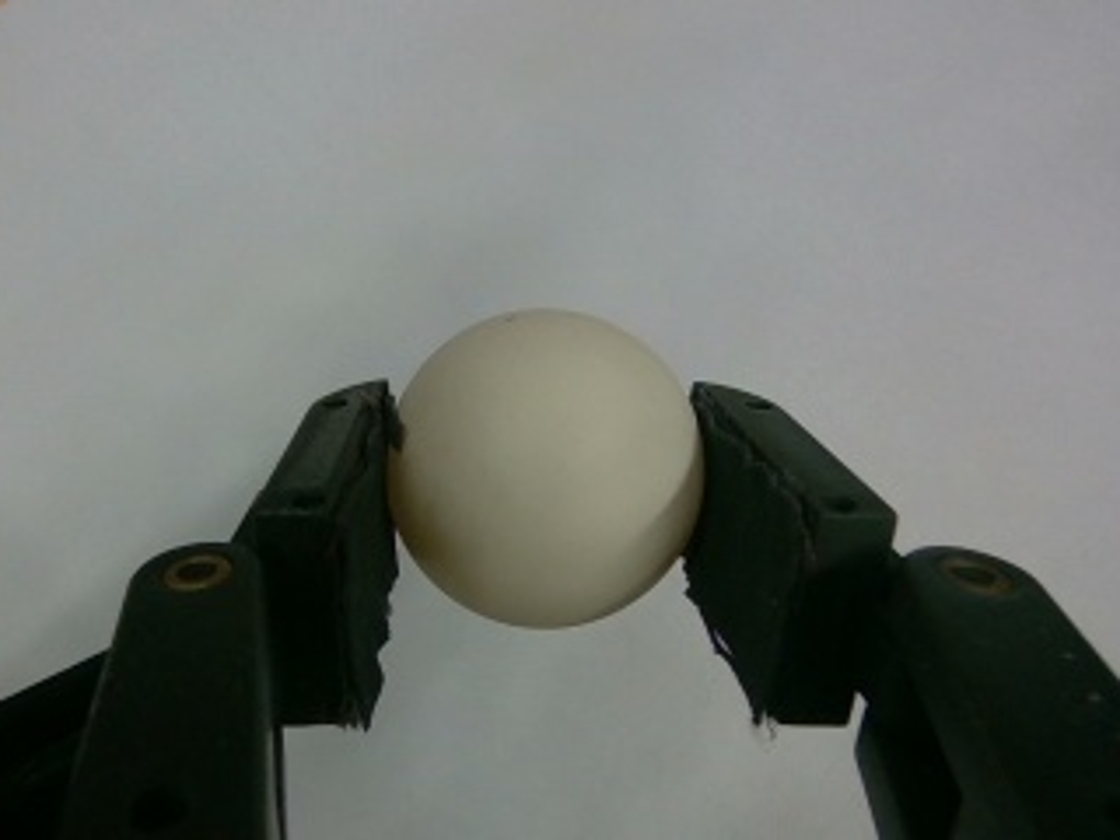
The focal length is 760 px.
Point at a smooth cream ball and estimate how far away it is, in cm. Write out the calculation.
Location: (544, 477)
Edges: (390, 469), (701, 469)
Size in pixels = 701 - 390 = 311 px
True size: about 3.8 cm
Depth = focal length * true size / size in pixels = 760 * 3.8 / 311 = 9.3 cm
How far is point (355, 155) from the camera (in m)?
0.247
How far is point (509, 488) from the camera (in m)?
0.085
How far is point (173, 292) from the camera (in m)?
0.232
